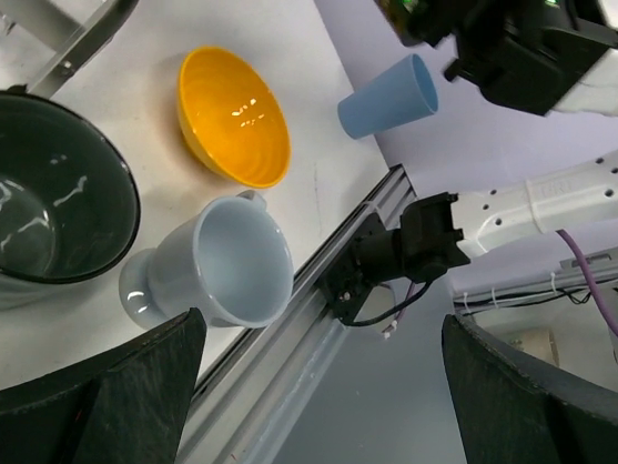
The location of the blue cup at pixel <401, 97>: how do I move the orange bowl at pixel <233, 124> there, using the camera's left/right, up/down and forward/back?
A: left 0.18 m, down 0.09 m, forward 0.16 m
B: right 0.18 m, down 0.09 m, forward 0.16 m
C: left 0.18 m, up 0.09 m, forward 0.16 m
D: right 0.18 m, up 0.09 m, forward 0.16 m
D
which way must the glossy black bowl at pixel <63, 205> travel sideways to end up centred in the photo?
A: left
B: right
B
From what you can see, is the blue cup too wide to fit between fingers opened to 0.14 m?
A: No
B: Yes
A
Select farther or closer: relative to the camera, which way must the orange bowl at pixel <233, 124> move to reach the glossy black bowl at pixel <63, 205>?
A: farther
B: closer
B
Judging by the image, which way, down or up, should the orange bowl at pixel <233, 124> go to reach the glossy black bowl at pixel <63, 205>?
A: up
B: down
B
